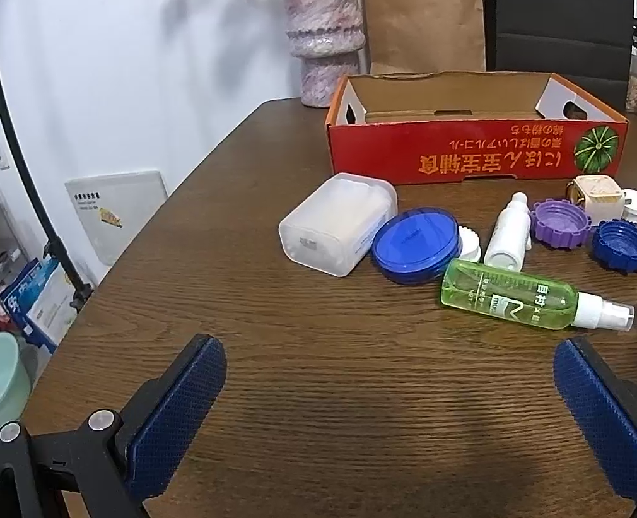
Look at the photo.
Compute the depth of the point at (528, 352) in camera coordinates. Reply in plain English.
Around 0.206 m.
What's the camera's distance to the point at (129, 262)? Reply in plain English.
Somewhere near 0.352 m.
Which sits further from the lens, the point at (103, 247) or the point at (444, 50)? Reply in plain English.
The point at (103, 247).
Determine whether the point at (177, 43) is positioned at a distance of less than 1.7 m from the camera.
yes
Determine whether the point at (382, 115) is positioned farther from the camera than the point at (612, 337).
yes
